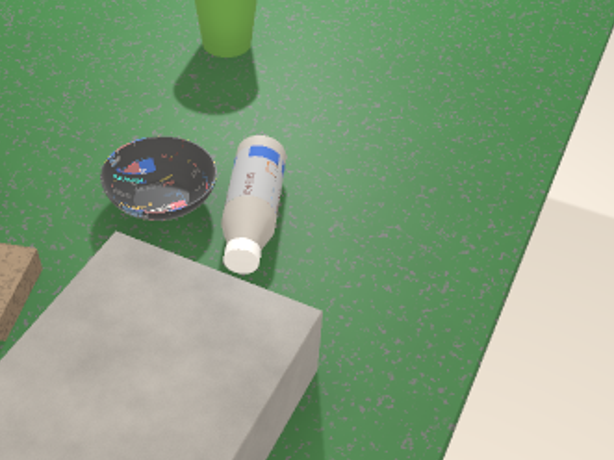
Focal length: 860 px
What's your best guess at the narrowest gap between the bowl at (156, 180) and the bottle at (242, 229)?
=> 1.3cm.
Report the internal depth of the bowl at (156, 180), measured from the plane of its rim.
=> 3.1cm.
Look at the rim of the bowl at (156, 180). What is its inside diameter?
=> 10.1cm.
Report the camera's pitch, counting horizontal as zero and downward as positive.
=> 45 degrees.
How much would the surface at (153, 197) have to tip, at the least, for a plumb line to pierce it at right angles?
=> 0 degrees.
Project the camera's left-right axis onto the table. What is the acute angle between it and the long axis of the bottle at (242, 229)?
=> 85 degrees.
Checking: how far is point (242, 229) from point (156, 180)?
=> 13.4cm.
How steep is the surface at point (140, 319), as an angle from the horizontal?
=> 0 degrees.
